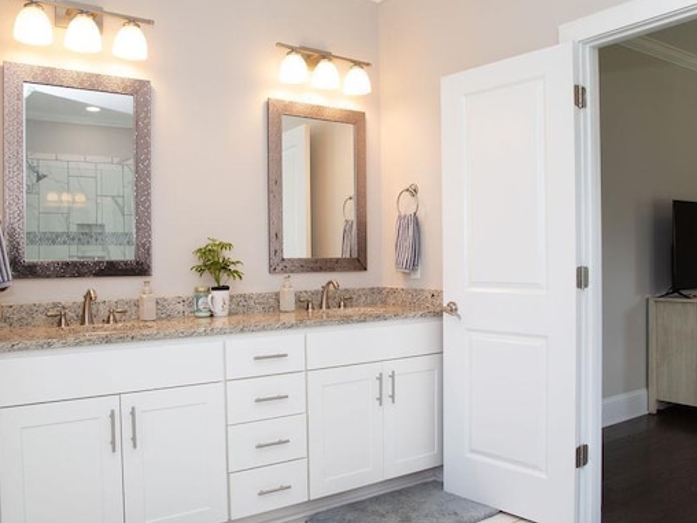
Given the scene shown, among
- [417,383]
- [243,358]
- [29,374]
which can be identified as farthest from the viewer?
[417,383]

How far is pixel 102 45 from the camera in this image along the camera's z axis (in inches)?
106

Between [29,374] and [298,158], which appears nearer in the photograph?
[29,374]

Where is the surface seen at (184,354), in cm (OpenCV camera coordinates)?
(-64, 36, 233)

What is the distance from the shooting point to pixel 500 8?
9.62 ft

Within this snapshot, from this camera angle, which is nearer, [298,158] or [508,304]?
[508,304]

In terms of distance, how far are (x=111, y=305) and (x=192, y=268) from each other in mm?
418

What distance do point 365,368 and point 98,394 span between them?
3.91 feet

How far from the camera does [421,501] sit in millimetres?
2854

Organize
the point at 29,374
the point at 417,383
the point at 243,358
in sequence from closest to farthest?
the point at 29,374 → the point at 243,358 → the point at 417,383

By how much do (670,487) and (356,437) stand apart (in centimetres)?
161

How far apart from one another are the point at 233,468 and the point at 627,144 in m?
3.48

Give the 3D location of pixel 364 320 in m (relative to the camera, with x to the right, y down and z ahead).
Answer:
(0.07, 0.28, 2.83)

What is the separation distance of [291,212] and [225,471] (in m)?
1.40

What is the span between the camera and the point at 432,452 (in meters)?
3.06

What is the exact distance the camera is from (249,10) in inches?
123

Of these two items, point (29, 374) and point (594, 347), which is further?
point (594, 347)

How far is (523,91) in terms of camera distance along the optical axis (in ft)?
8.71

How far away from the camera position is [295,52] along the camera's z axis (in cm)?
321

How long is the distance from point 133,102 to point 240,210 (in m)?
0.72

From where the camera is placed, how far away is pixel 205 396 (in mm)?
2365

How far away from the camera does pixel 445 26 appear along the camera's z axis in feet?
10.6

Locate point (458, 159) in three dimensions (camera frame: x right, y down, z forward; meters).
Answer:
(0.52, -0.48, 2.90)
